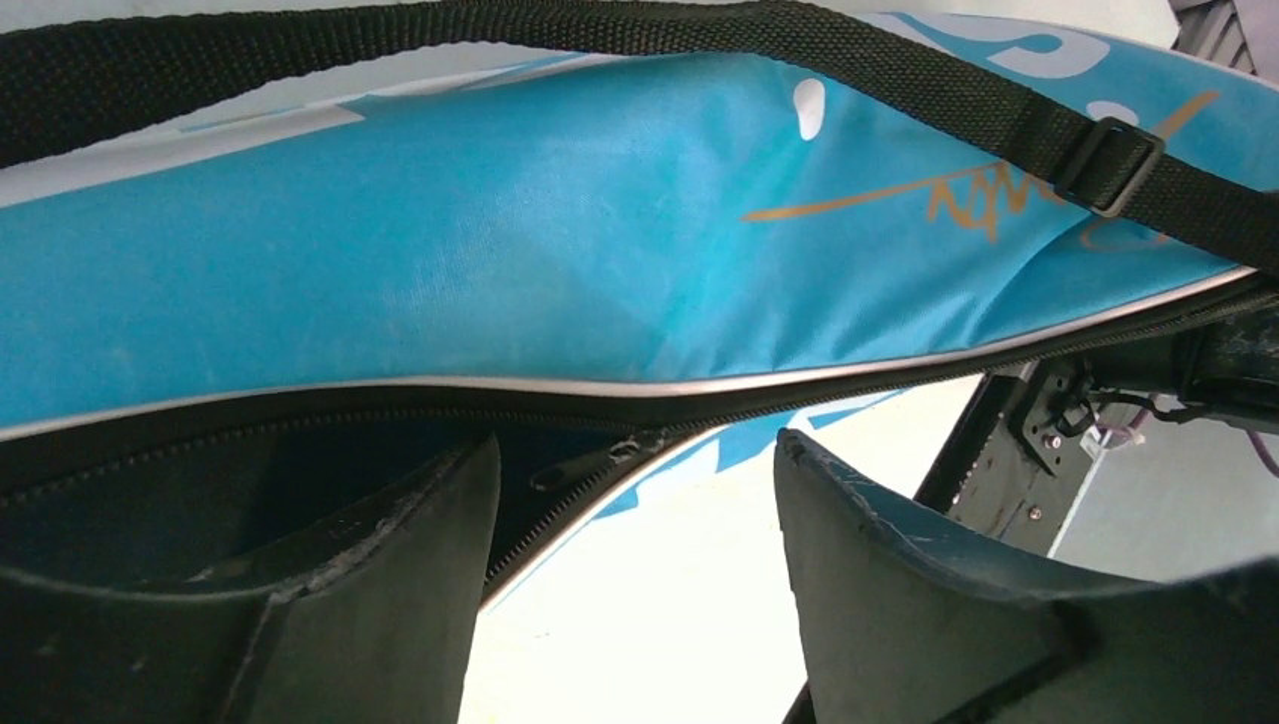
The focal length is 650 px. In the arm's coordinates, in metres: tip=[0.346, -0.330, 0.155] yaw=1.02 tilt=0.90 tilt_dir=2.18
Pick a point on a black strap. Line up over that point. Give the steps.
Black strap: at (100, 79)
Going straight down, the gripper lands at: (635, 441)
Error right in the image ≈ -0.095 m
Error up in the image ≈ 0.069 m
Image right, in the arm's axes = (cos(yaw), sin(yaw)) = (cos(1.02), sin(1.02)) = (0.523, 0.852)
Image up, in the arm's axes = (-sin(yaw), cos(yaw)) = (-0.852, 0.523)
Move = error right × image right + error up × image up = -0.095 × (0.523, 0.852) + 0.069 × (-0.852, 0.523) = (-0.108, -0.045) m
Target = tip + move = (0.346, -0.330) + (-0.108, -0.045) = (0.238, -0.375) m
Length of the move = √((-0.108)² + (-0.045)²) = 0.117 m
Lined up already (within 0.02 m)? 0.117 ≥ 0.02, so no
